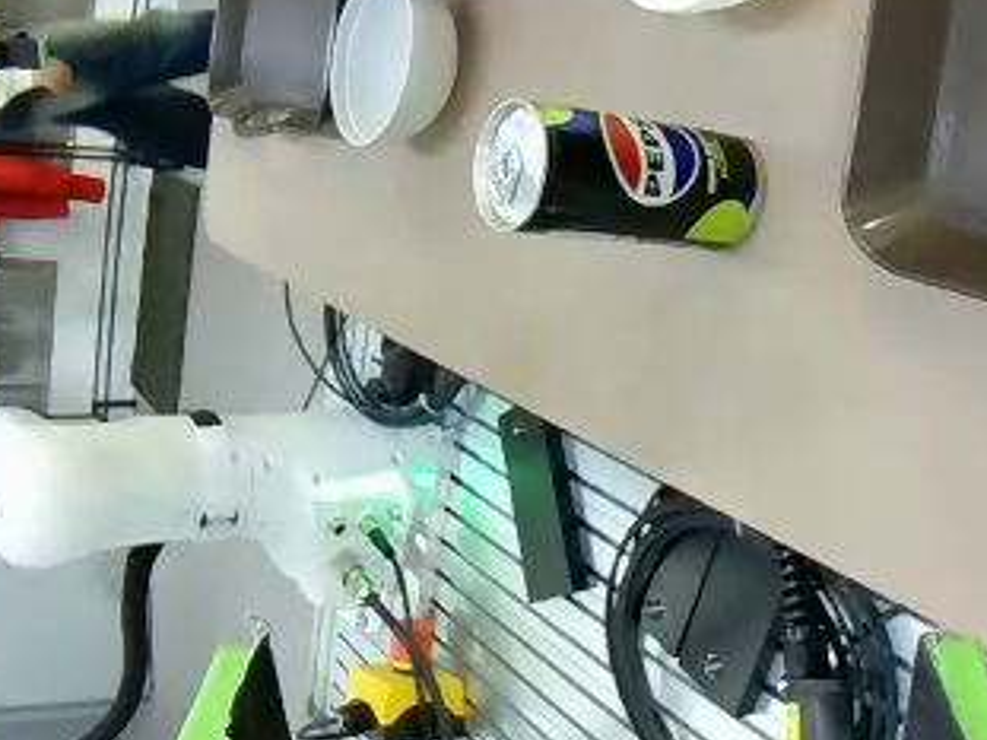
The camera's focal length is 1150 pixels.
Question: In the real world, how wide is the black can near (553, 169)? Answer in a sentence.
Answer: It's about 5 centimeters across.

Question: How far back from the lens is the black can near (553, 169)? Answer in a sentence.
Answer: I'd say 43 centimeters.

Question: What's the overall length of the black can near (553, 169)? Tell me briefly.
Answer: close to 12 centimeters

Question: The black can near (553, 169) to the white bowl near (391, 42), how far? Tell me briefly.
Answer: About 31 centimeters.

